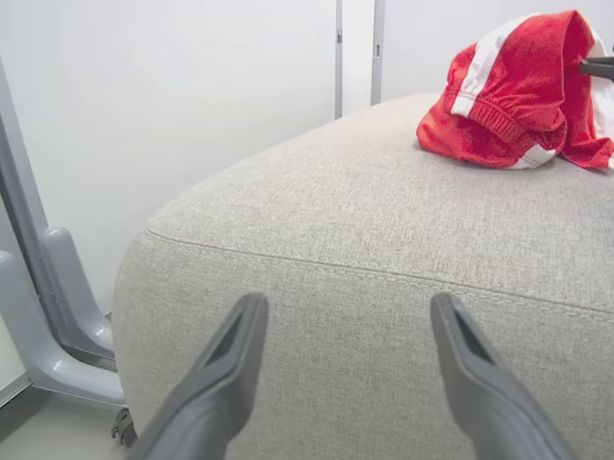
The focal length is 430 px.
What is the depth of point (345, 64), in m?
1.384
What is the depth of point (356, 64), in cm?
137.7
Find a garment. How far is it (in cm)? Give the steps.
Position in the image: (522, 111)
Endpoints: (522, 167), (525, 16)
Apparent size = √((525 - 522)² + (167 - 16)²) = 151 px
Actual size ≈ 11.0 cm
Distance = focal length × actual size / apparent size = 430 × 11.0 / 151 = 31.3 cm
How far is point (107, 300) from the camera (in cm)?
65.0
